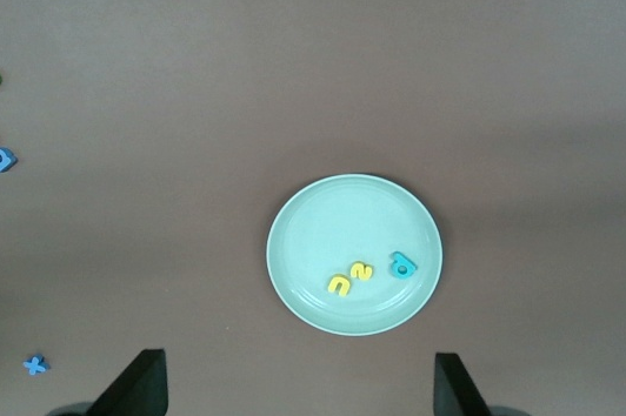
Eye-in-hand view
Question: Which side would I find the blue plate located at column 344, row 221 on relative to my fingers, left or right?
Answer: Hmm, right.

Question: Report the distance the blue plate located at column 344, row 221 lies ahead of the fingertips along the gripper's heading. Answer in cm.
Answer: 36.1 centimeters.

